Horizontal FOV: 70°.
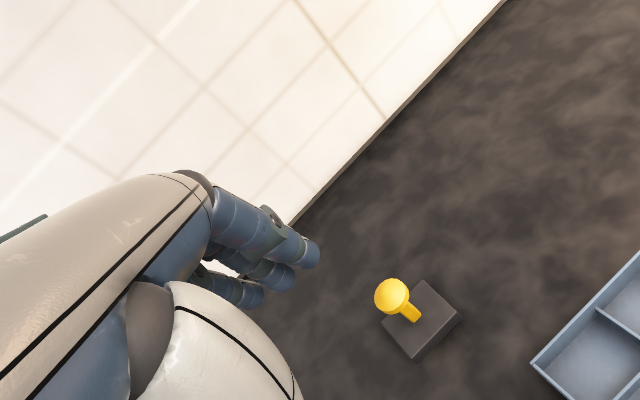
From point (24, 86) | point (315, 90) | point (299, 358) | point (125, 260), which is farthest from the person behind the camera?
point (315, 90)

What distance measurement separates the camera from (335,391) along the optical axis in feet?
1.745

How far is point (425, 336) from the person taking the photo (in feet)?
1.586

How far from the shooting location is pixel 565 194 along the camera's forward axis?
49.7cm

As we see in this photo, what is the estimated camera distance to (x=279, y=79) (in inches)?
23.88

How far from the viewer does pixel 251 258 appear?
0.168m

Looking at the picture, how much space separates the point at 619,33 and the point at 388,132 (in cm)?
32.4

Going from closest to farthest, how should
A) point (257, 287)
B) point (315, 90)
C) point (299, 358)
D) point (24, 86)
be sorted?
1. point (257, 287)
2. point (24, 86)
3. point (299, 358)
4. point (315, 90)

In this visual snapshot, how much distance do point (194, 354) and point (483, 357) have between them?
44.0cm

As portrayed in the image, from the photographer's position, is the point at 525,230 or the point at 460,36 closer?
the point at 525,230

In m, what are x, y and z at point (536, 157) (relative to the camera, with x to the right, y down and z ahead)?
(0.257, -0.051, 0.543)

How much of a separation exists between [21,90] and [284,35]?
0.995 feet

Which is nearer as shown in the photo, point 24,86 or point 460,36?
point 24,86

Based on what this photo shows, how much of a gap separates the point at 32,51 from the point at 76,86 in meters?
0.051

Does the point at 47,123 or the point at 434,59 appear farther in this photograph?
the point at 434,59

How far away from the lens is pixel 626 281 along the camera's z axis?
0.406 meters

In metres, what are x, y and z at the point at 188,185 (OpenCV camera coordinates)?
(-0.034, -0.004, 0.117)

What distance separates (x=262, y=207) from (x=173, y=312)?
0.088 metres

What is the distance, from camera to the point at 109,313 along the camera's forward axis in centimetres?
7.1

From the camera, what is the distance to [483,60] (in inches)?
27.12

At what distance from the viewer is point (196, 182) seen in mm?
125

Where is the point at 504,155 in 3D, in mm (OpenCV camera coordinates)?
(231, -56, 572)

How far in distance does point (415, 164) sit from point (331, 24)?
0.224 meters
